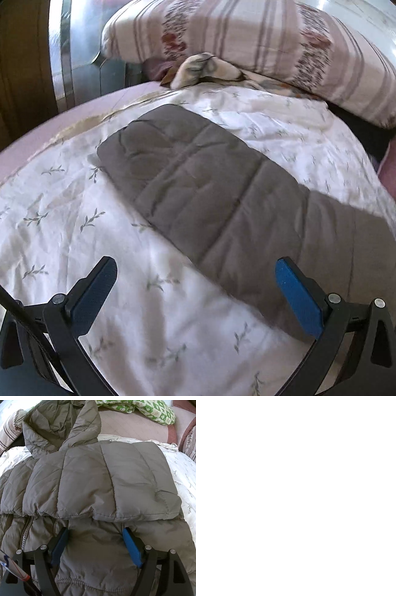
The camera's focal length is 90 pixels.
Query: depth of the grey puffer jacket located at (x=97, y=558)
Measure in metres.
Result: approximately 0.080m
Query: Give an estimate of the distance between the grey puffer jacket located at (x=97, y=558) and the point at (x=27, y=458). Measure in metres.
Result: approximately 0.371m
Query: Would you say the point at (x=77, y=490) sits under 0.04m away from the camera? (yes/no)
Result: no
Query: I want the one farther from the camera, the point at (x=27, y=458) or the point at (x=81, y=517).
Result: the point at (x=27, y=458)
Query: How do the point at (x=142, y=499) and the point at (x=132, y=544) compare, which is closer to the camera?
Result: the point at (x=132, y=544)
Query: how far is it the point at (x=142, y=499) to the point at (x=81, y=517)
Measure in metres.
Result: approximately 0.076m
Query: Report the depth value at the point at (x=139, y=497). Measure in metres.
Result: approximately 0.104m
